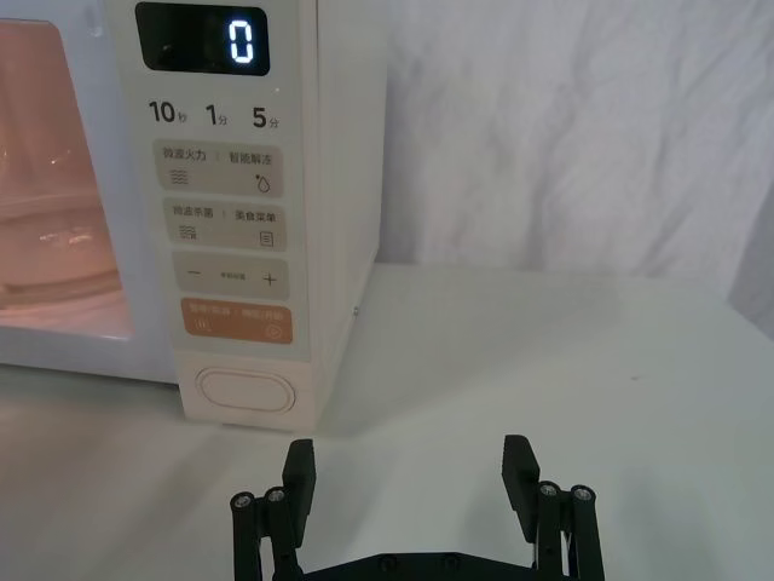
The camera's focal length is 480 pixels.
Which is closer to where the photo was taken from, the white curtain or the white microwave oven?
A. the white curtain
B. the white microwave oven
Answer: B.
